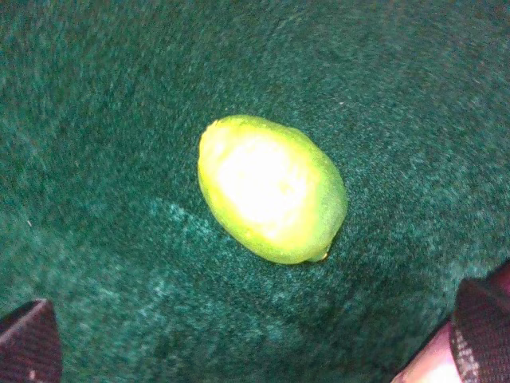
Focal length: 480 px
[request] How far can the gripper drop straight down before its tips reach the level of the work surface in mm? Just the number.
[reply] 153
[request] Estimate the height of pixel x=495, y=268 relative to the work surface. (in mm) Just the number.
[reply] 0
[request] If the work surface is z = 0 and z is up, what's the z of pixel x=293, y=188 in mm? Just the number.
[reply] 59
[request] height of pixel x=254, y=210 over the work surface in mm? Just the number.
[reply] 55
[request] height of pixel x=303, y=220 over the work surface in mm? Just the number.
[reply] 60
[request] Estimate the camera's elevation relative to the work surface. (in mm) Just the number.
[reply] 268
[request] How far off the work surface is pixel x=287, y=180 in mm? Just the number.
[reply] 58
